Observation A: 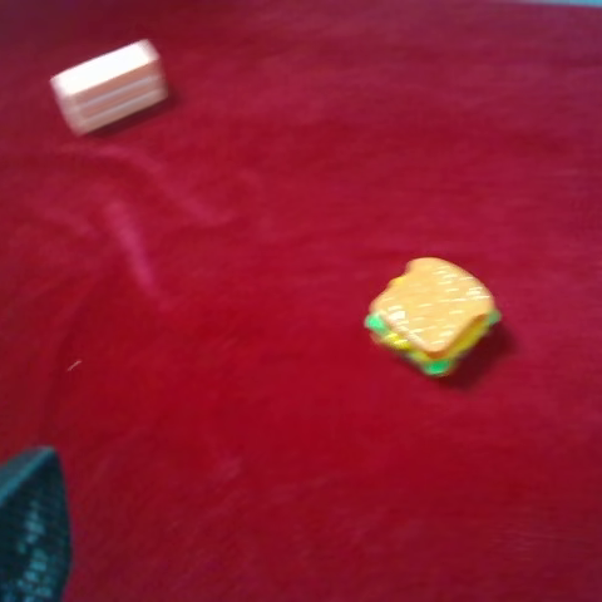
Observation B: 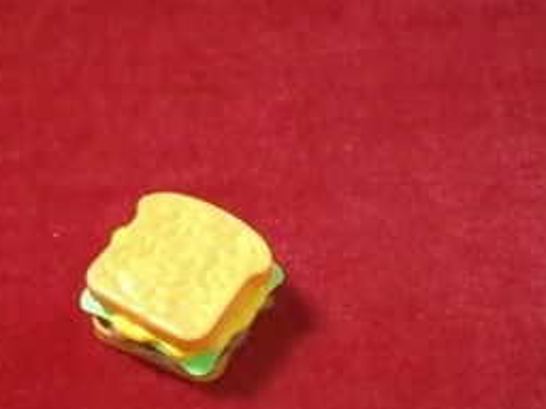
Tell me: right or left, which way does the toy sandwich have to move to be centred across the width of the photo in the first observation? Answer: left
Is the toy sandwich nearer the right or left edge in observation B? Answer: left
